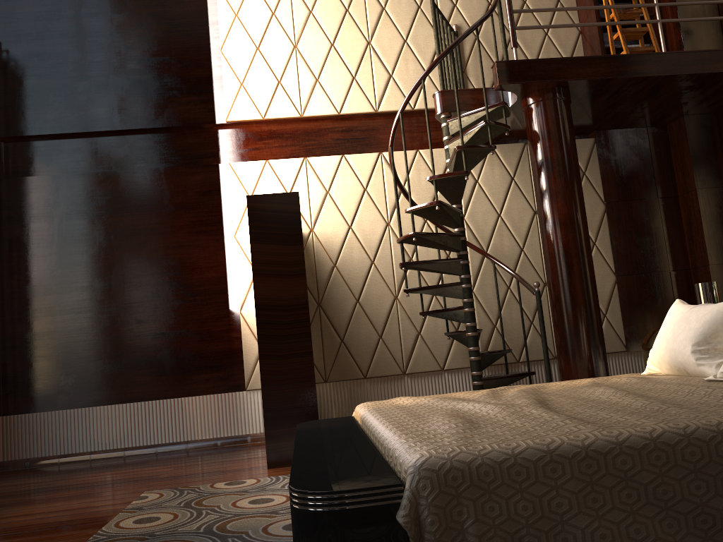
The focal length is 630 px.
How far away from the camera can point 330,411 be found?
4.73 meters

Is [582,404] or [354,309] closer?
[582,404]

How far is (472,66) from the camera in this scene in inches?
204

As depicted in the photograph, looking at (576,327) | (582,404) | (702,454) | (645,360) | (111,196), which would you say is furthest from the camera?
(111,196)

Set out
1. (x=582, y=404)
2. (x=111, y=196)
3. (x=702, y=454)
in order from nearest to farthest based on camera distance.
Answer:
(x=702, y=454) → (x=582, y=404) → (x=111, y=196)

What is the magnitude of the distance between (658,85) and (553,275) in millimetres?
1546

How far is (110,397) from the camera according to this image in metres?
4.62

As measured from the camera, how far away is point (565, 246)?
406 cm

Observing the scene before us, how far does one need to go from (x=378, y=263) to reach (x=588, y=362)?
5.65 feet

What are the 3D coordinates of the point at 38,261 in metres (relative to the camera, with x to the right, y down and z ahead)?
(-2.42, -0.07, 4.70)

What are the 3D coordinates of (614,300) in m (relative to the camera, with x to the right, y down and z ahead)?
(2.03, 0.24, 5.02)

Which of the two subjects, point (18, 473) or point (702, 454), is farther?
point (18, 473)

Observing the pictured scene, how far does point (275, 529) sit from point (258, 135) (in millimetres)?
3513

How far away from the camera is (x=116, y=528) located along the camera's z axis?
243 centimetres

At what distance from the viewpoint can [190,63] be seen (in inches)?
197

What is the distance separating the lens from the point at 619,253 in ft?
16.6

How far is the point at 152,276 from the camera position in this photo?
4.75m

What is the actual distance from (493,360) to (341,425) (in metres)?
2.30

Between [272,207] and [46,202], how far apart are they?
2187 millimetres

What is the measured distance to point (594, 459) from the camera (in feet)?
4.19

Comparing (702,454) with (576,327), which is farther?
(576,327)

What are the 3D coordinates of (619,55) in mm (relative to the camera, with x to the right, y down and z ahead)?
(1709, -1428, 4147)

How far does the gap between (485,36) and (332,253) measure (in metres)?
2.25
